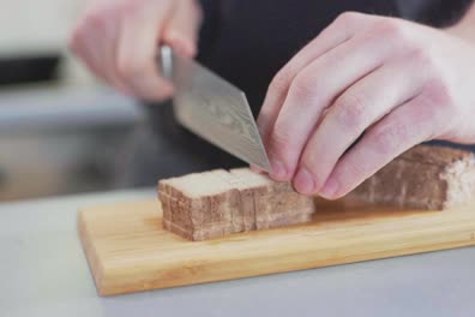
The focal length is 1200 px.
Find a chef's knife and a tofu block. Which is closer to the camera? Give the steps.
Chef's knife: pixel (214, 109), depth ≈ 76.4 cm
Tofu block: pixel (229, 203), depth ≈ 66.0 cm
Depths: 66.0 < 76.4
Answer: tofu block
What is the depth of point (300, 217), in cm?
67.9
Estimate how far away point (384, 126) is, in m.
0.644
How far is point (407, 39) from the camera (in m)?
0.647
